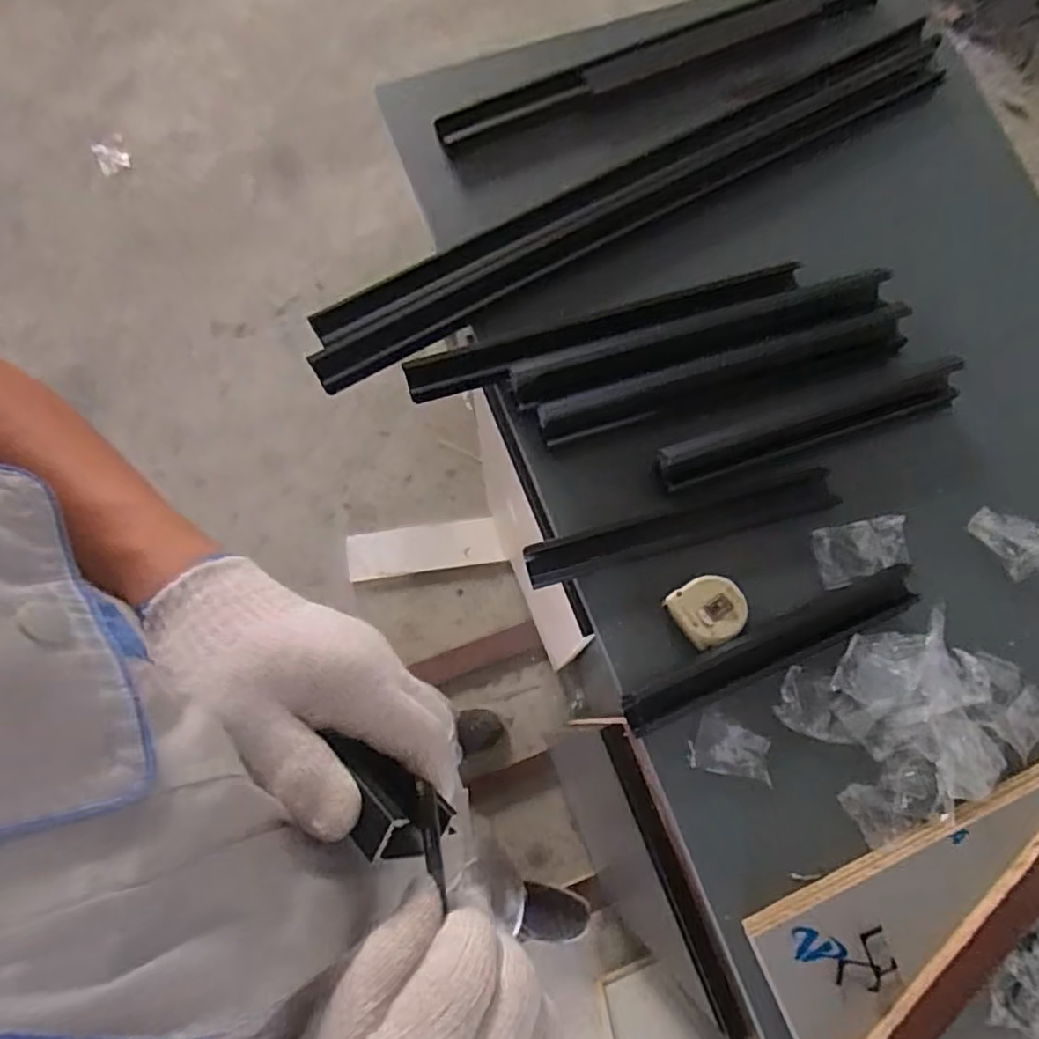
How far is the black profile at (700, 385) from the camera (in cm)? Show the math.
Edge pixels: (540, 425), (900, 327)
True size ≈ 38.2 cm
Size in the image = √((900 − 540)² + (425 − 327)²) = 373 px
Focal length ≈ 650 px
Depth = focal length × true size / size in the image = 650 × 38.2 / 373 = 66.6 cm
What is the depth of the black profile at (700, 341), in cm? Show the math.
Edge pixels: (510, 389), (887, 282)
True size ≈ 40.5 cm
Size in the image = √((887 − 510)² + (389 − 282)²) = 392 px
Depth = focal length × true size / size in the image = 650 × 40.5 / 392 = 67.2 cm
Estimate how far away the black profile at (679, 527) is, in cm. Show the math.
Edge pixels: (524, 566), (826, 481)
True size ≈ 31.2 cm
Size in the image = √((826 − 524)² + (566 − 481)²) = 314 px
Depth = focal length × true size / size in the image = 650 × 31.2 / 314 = 64.6 cm
